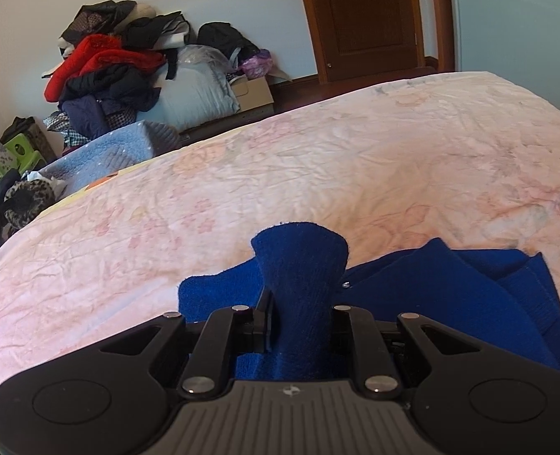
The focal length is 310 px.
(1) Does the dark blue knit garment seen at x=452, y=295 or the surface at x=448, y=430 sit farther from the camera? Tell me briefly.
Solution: The dark blue knit garment seen at x=452, y=295 is further away.
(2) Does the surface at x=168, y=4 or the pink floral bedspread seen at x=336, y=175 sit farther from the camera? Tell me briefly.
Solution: The surface at x=168, y=4 is further away.
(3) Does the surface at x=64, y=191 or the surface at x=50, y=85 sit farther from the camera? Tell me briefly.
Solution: The surface at x=50, y=85 is further away.
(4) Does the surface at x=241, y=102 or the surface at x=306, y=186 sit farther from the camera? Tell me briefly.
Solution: The surface at x=241, y=102 is further away.
